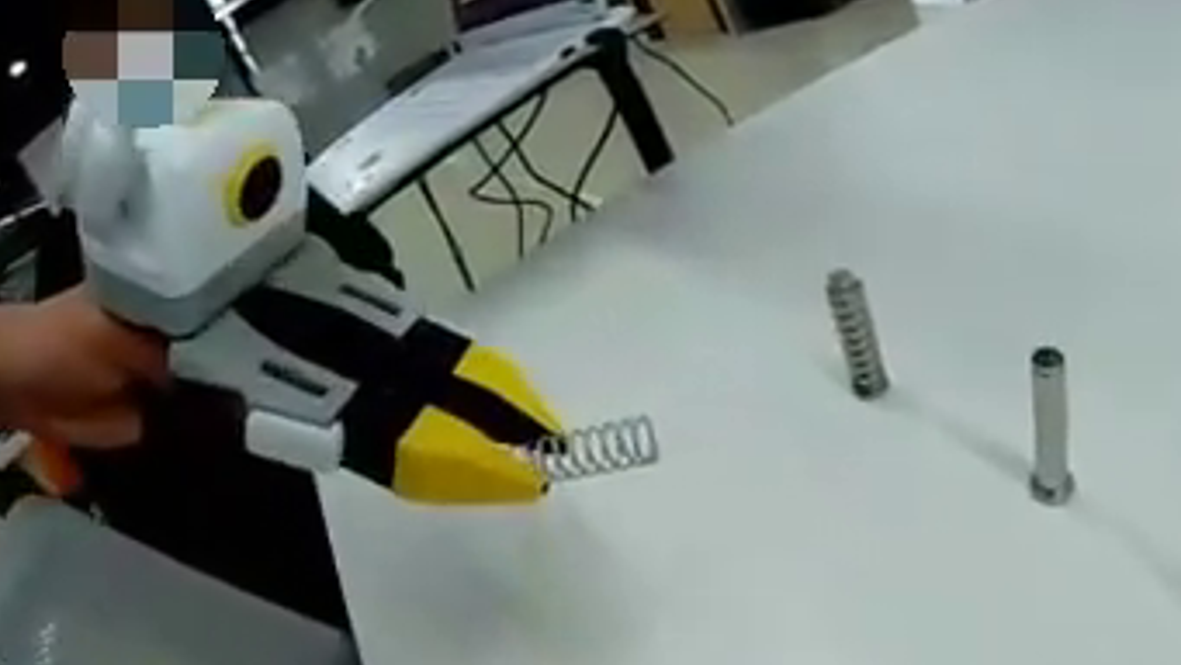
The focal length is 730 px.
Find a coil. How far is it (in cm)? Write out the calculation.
Location: (618, 445)
Opposite edges: (533, 462), (655, 438)
Span in pixels = √((655 − 533)² + (462 − 438)²) = 124 px
Real span ≈ 4.1 cm
Depth = focal length × real span / span in pixels = 730 × 4.1 / 124 = 24.1 cm
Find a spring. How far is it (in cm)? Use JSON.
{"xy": [850, 306], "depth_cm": 26.9}
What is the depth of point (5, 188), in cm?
431.7
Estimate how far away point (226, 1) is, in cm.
456.4
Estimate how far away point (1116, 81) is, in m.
0.411
